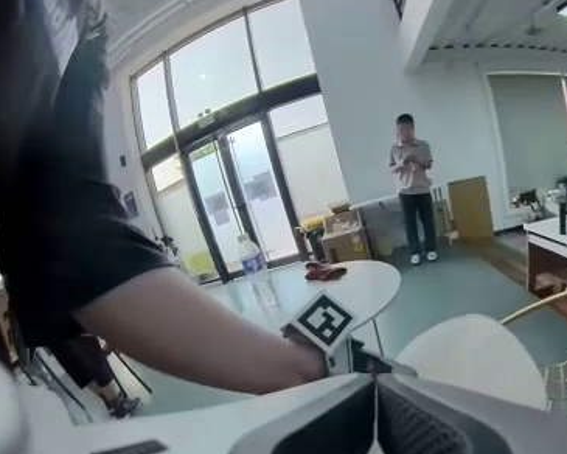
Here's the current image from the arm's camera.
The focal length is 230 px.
the surface at x=476, y=122 depth estimate (meters) ... 2.5
the surface at x=333, y=122 z distance from camera (meters) ... 3.2
far object the surface at x=362, y=61 vs the surface at x=187, y=148 ... surface at x=187, y=148
lens-to-surface at x=347, y=151 distance (meters) ... 3.2
